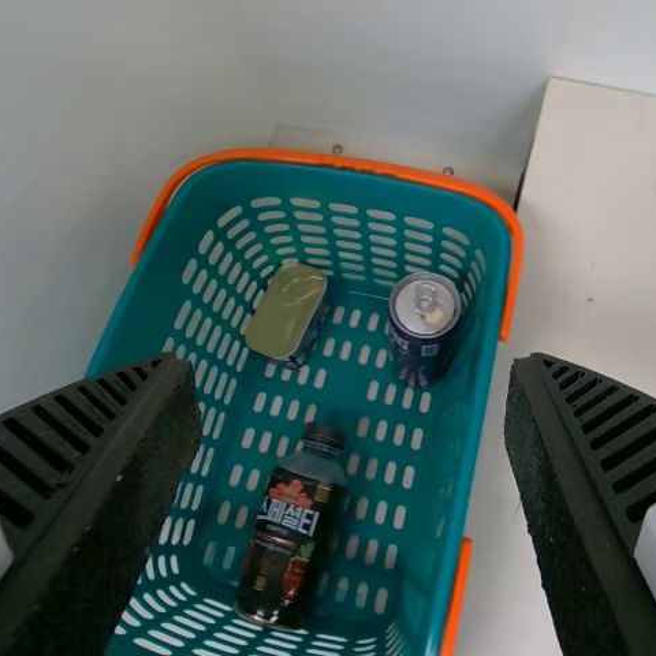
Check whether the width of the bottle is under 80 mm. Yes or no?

Yes

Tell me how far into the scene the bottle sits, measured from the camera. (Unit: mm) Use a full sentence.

From the lens, the bottle is about 428 mm away.

